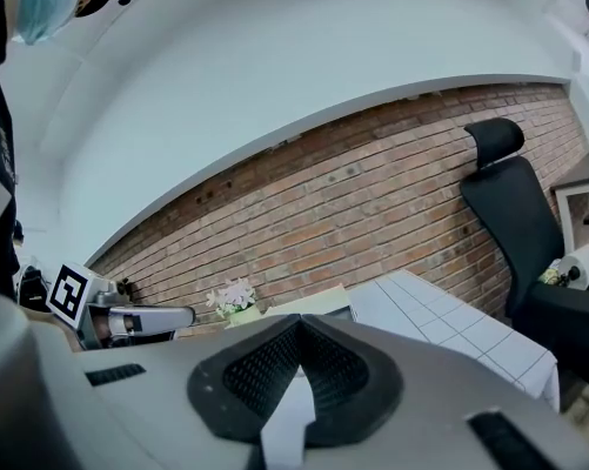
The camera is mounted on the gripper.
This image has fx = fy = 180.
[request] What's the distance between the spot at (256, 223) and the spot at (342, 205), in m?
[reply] 0.381
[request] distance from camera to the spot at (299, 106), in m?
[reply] 0.595
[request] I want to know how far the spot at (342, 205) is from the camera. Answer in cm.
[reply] 70.2
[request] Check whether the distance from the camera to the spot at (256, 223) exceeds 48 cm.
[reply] yep
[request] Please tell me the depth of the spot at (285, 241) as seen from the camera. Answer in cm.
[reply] 75.6
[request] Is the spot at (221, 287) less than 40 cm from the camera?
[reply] nope
